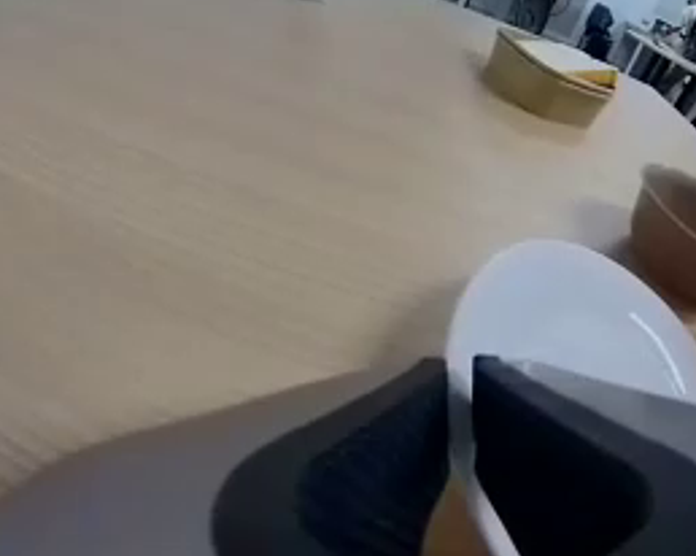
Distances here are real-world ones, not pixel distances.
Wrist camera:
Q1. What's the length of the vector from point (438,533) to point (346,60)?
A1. Roughly 14.1 in

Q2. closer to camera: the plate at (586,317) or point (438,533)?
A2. Point (438,533)

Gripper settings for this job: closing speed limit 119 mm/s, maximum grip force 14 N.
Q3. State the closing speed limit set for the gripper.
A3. 119 mm/s

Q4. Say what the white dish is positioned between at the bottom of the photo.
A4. The rim of the white dish is between the two dark gripper fingers.

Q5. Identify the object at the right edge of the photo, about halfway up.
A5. It is a brown, rounded container that looks like a bowl or cup, partly cut off by the edge.

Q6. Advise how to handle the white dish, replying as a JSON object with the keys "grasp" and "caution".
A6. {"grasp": "pinch the rim between the two fingers", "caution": "lift slowly and keep it clear of the brown container beside it"}

